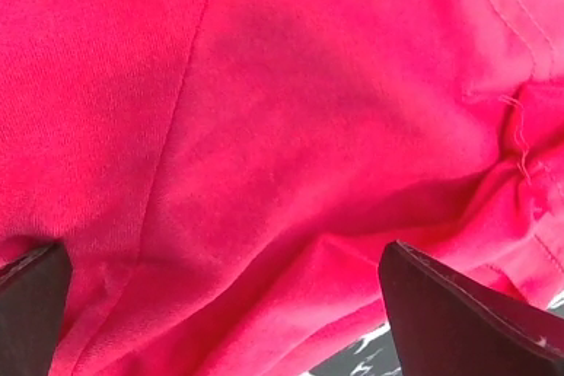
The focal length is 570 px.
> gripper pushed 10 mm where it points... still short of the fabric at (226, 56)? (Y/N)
Y
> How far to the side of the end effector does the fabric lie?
Probably 3 mm right.
